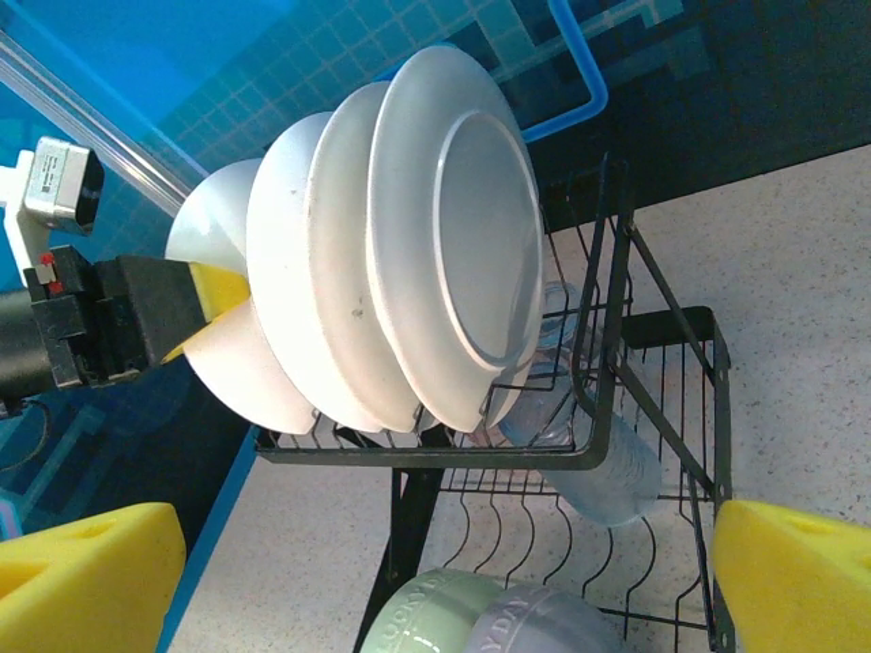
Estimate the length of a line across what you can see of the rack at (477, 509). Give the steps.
Actual size ≈ 33.0 cm
Opposite edges: (388, 543), (727, 375)
Apparent size = √((727 − 388)² + (543 − 375)²) = 378 px
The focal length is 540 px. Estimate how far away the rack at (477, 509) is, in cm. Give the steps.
Depth = focal length × actual size ÷ apparent size = 540 × 33.0 ÷ 378 = 47.1 cm
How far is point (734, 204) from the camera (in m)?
0.579
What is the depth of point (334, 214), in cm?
23.8
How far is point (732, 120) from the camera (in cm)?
54.2
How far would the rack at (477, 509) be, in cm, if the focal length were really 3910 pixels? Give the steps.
Depth = focal length × actual size ÷ apparent size = 3910 × 33.0 ÷ 378 = 341.3 cm
